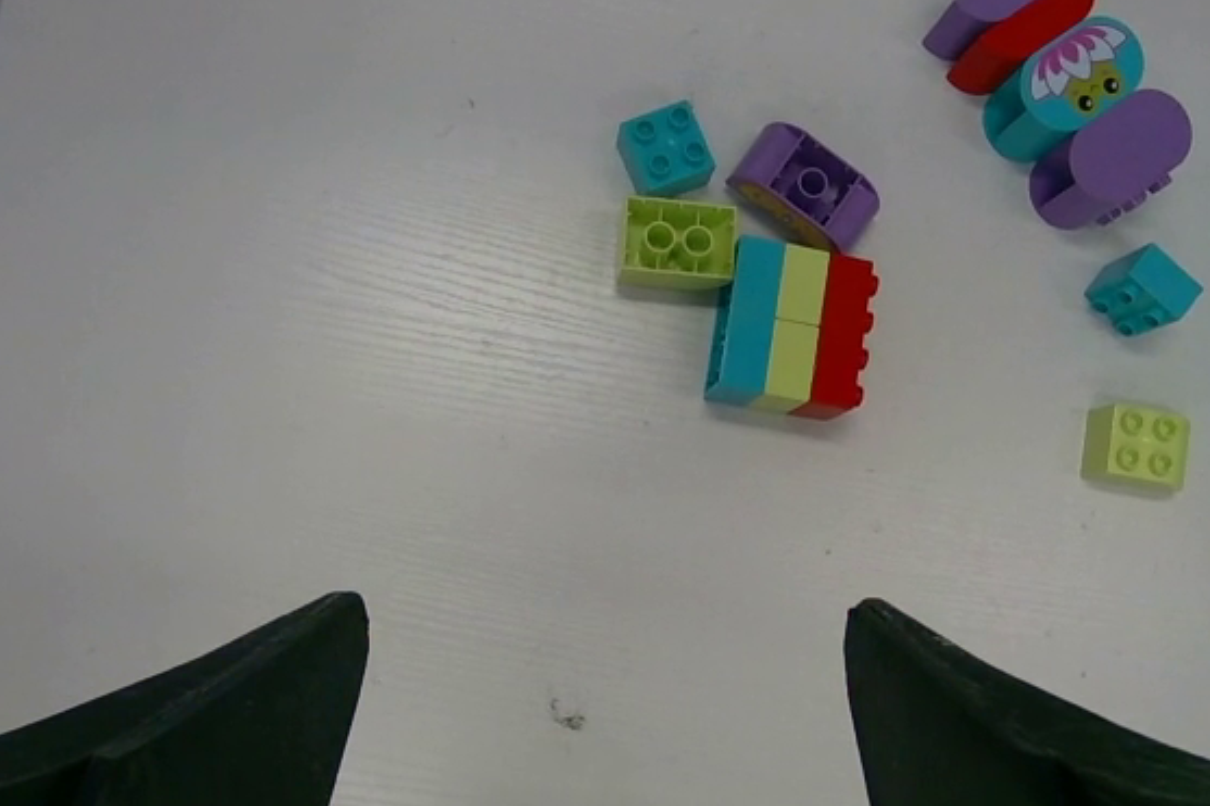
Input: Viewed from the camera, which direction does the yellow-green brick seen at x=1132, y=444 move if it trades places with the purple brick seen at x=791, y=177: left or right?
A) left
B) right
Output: A
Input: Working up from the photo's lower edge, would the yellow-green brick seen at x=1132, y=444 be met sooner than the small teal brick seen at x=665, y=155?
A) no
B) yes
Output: B
